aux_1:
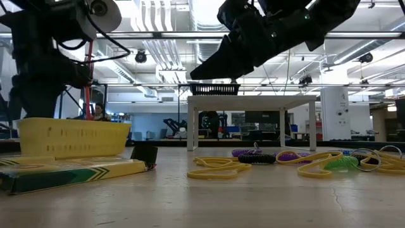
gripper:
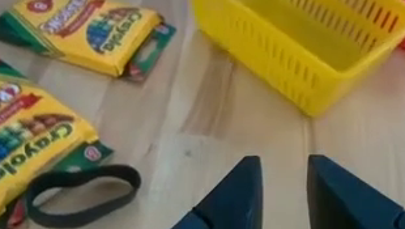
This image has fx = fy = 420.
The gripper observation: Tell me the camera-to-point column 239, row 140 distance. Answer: ~277 mm
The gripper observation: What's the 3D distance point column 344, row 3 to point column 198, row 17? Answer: ~119 mm
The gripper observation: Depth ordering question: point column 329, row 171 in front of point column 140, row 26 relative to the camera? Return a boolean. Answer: true
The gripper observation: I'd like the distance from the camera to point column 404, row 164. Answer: ~273 mm
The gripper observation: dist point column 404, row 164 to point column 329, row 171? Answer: ~212 mm
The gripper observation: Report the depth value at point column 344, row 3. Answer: ~337 mm
